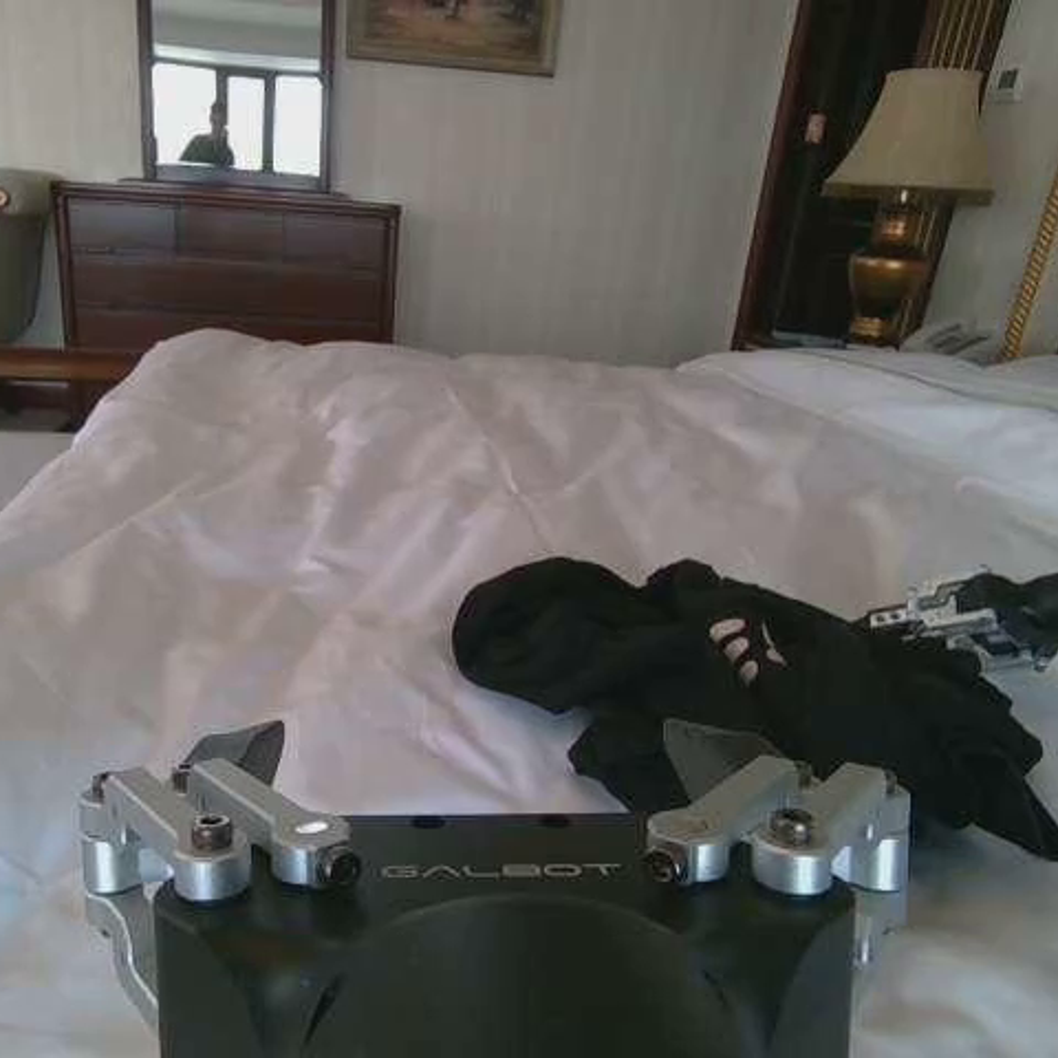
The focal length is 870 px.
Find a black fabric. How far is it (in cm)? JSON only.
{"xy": [558, 633], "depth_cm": 52.9}
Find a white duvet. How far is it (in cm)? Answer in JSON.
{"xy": [258, 538], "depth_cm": 73.4}
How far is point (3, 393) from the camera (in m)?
3.365
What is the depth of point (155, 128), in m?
3.190
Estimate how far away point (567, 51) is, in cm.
333.4
